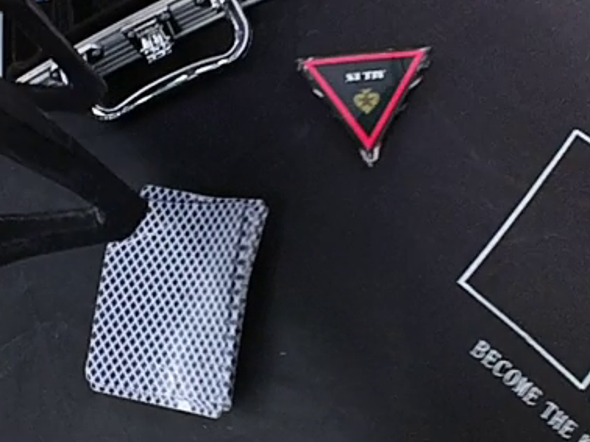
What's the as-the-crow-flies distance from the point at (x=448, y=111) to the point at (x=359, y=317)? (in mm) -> 106 millimeters
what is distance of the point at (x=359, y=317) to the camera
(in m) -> 0.220 meters
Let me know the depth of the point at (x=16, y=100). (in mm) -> 110 millimeters
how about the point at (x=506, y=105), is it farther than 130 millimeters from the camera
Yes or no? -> yes
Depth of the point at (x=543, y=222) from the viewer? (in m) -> 0.216 meters
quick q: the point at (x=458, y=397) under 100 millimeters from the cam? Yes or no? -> no
